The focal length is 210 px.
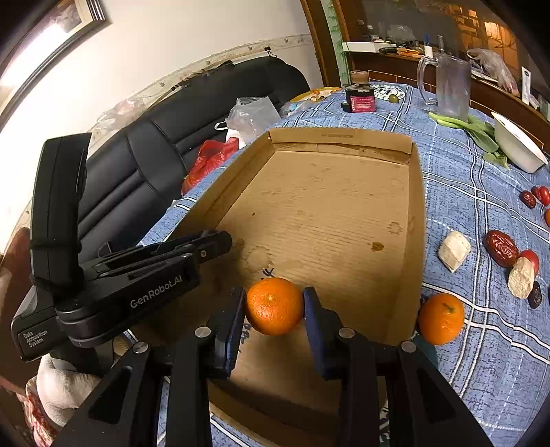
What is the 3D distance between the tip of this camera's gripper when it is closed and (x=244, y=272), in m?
0.058

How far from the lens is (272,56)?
895 mm

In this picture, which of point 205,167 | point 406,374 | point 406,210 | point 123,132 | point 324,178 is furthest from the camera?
point 123,132

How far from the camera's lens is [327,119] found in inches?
12.05

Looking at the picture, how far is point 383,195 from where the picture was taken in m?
0.194

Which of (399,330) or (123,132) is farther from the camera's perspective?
(123,132)

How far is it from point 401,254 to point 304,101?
947 millimetres

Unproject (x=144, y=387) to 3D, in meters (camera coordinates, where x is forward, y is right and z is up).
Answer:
(0.047, -0.042, -0.050)

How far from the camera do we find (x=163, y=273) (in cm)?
9.0

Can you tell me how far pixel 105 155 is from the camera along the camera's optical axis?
0.720 meters

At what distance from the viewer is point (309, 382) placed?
11.4cm

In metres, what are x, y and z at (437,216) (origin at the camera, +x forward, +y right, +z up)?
(0.161, 0.165, 0.021)

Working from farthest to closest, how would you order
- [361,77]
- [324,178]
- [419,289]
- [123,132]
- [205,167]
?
[123,132]
[205,167]
[361,77]
[324,178]
[419,289]

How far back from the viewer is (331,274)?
0.159 m

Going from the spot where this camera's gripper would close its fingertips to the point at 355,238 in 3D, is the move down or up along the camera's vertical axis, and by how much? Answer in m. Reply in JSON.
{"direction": "up", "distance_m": 0.035}

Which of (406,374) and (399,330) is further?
(399,330)

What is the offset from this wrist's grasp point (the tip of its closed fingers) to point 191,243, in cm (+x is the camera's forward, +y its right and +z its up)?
(2.2, -6.2, 3.2)

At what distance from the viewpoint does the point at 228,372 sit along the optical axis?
65 mm

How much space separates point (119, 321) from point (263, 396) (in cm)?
10.6

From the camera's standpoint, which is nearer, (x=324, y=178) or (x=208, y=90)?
(x=324, y=178)

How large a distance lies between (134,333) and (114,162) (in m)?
0.970

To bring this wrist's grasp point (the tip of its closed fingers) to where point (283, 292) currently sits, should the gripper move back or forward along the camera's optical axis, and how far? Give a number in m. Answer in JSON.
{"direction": "back", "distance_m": 0.021}

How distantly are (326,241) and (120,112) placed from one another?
3.516 ft

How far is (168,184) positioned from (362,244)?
929mm

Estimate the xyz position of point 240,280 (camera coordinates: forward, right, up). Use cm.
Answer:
(17.8, -2.6, -3.7)

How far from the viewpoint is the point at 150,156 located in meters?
0.808

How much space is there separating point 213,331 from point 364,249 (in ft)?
0.447
